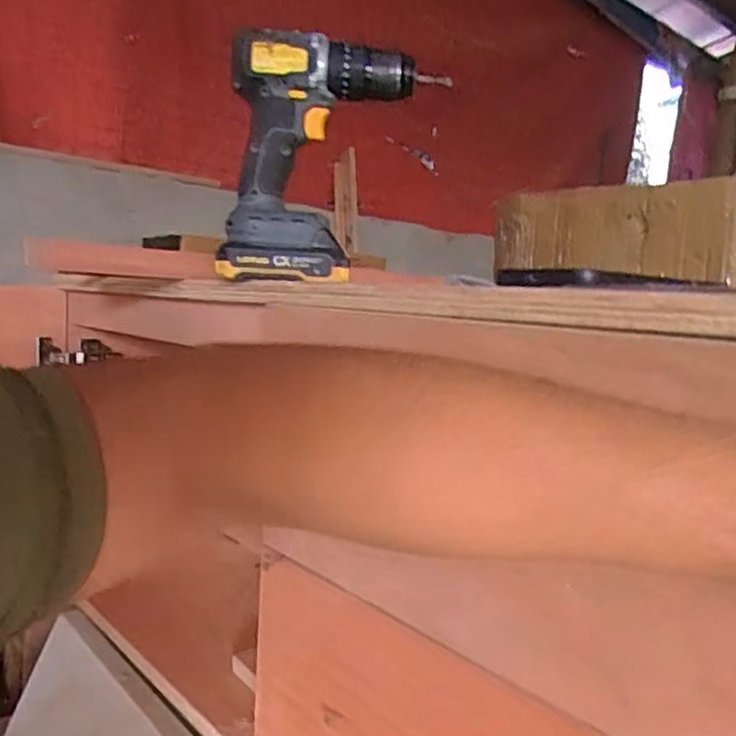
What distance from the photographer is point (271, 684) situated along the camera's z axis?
577 millimetres

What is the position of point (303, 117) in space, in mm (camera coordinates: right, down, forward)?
(-56, -215, 591)

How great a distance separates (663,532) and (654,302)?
0.139 m

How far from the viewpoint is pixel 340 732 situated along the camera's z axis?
20.60 inches

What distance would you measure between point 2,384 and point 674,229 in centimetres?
93.6

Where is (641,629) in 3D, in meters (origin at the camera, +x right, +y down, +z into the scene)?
(0.135, 0.129, 0.340)

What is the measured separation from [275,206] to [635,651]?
0.424m

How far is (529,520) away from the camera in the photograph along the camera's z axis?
24.2 centimetres

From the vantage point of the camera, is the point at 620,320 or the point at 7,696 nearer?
the point at 620,320

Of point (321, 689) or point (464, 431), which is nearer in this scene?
point (464, 431)

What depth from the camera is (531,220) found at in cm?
110.1

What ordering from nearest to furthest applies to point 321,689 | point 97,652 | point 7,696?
point 321,689 < point 97,652 < point 7,696

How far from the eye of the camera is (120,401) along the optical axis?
0.245 meters

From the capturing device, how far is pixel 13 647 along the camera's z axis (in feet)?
4.863

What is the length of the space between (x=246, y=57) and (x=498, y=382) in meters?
0.455

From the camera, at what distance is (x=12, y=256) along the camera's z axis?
1.634m

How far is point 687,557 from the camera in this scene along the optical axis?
234 mm

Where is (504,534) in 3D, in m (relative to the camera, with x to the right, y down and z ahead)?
(0.049, 0.060, 0.246)

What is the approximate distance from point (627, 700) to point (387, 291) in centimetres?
27.9

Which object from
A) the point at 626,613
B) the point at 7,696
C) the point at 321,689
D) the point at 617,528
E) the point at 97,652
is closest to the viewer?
the point at 617,528

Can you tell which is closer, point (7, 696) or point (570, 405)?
point (570, 405)

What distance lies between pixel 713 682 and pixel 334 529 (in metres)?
0.200

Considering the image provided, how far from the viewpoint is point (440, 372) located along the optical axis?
258 millimetres
